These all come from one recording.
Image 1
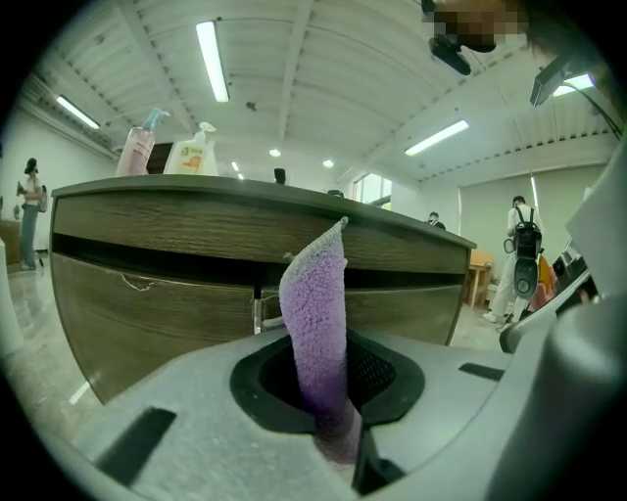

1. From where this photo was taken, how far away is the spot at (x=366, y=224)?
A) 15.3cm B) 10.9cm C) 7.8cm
A) 15.3cm
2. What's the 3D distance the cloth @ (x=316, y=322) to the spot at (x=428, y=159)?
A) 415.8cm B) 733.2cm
A) 415.8cm
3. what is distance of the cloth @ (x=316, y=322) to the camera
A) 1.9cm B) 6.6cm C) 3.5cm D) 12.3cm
B) 6.6cm
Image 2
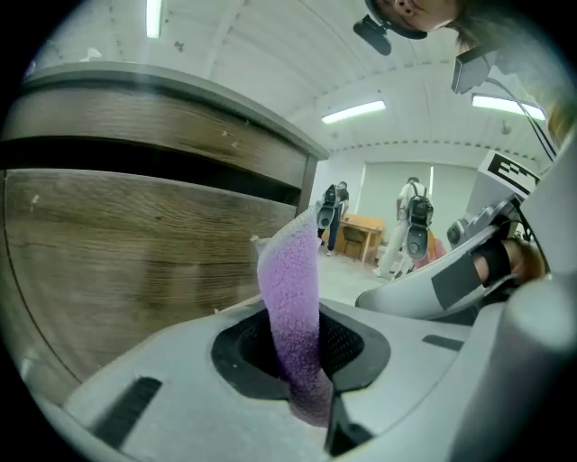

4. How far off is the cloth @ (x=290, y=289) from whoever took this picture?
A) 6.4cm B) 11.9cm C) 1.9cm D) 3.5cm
A) 6.4cm
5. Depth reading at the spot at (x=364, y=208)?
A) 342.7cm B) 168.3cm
A) 342.7cm
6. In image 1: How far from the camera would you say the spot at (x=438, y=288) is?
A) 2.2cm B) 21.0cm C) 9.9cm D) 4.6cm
B) 21.0cm
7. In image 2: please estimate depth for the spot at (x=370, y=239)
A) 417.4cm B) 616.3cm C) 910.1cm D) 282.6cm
D) 282.6cm
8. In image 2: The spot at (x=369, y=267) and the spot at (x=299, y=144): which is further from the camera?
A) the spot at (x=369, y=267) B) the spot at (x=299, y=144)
A) the spot at (x=369, y=267)
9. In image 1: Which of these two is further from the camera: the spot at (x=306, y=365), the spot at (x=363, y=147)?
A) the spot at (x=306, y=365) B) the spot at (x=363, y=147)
B) the spot at (x=363, y=147)
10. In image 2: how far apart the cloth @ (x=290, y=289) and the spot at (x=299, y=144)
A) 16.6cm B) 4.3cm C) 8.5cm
A) 16.6cm
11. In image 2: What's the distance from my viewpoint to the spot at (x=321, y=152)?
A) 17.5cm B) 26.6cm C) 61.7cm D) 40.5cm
A) 17.5cm
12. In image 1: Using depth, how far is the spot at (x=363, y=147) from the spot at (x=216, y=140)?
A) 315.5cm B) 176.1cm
A) 315.5cm
